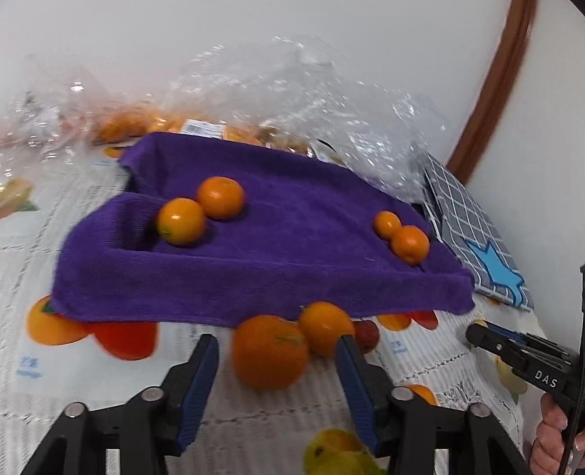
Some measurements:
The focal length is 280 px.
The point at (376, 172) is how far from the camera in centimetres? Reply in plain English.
Estimated at 39.4 centimeters.

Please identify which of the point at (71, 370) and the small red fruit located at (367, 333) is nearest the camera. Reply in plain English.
Should be the point at (71, 370).

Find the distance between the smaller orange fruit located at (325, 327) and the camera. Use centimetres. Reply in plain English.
Close to 15.3 centimeters.

